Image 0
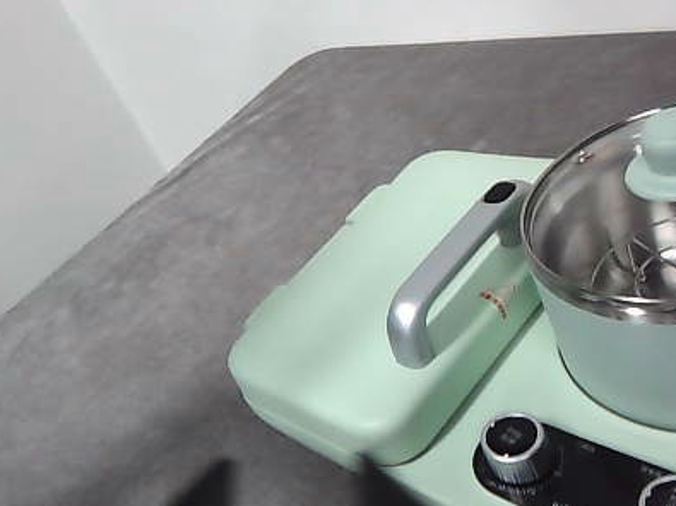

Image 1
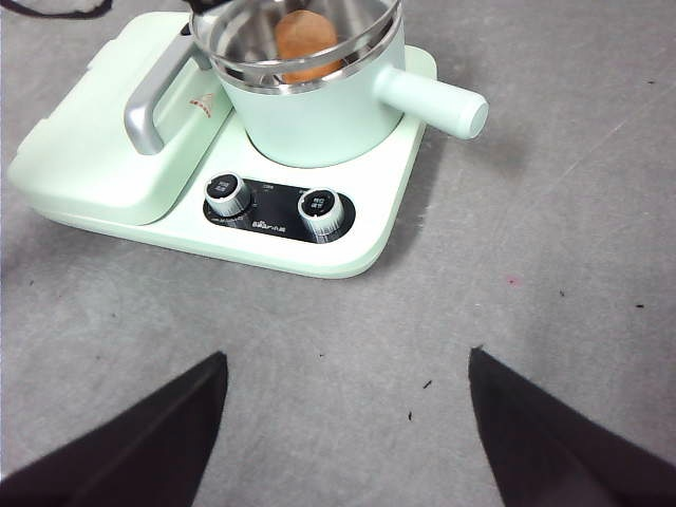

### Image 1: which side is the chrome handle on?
left

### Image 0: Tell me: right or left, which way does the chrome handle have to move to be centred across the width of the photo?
left

